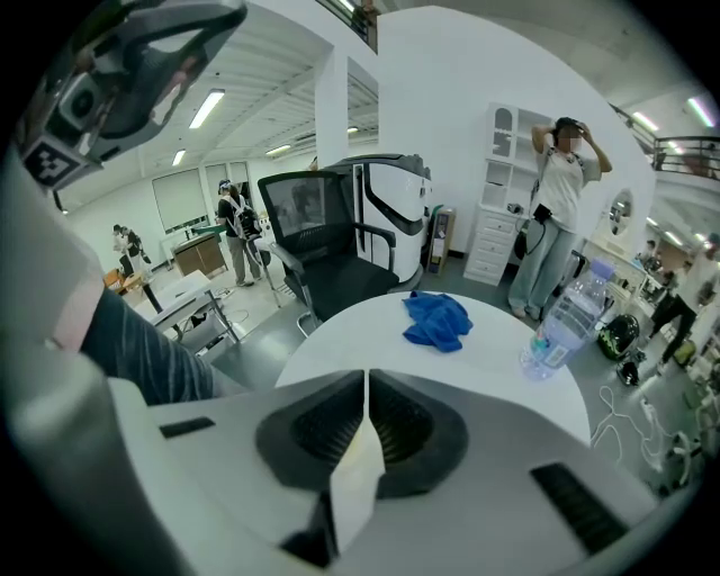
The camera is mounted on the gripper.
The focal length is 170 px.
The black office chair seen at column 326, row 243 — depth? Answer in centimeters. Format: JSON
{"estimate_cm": 98.3}

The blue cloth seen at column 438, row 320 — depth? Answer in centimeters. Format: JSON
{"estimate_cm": 26.2}

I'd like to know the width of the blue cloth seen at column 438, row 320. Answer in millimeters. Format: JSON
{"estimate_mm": 105}

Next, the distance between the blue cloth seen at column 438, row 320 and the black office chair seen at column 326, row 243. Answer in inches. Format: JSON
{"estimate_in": 34.0}

